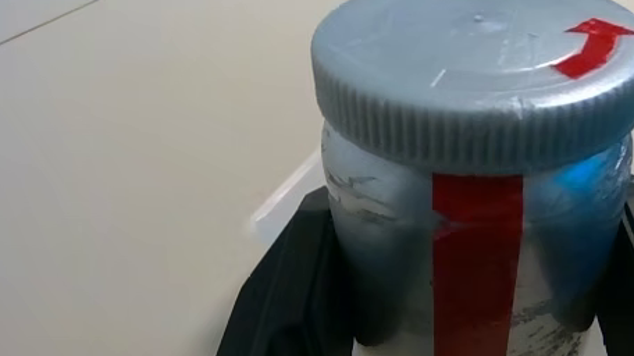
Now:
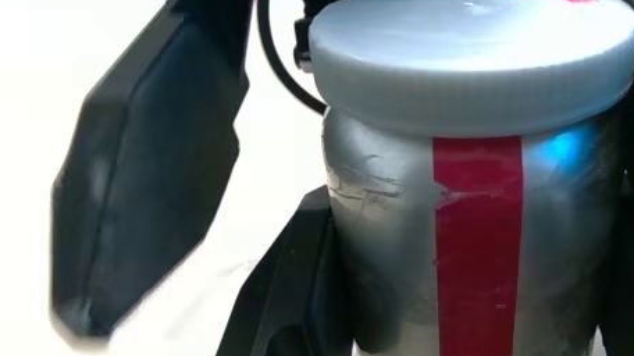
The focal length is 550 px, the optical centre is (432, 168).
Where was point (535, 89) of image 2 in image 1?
moved
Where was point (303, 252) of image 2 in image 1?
on the gripper
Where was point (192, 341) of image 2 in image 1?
hidden
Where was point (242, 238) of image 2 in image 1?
hidden
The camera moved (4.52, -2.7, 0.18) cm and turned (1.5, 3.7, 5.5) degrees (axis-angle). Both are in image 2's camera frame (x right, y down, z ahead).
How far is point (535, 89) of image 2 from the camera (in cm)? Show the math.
Match in image 1: it moved, so can't triangulate
Estimated depth ≈ 7.9 cm
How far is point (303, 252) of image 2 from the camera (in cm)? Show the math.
Match in image 1: it moves with the camera, so can't triangulate
Estimated depth ≈ 10.1 cm
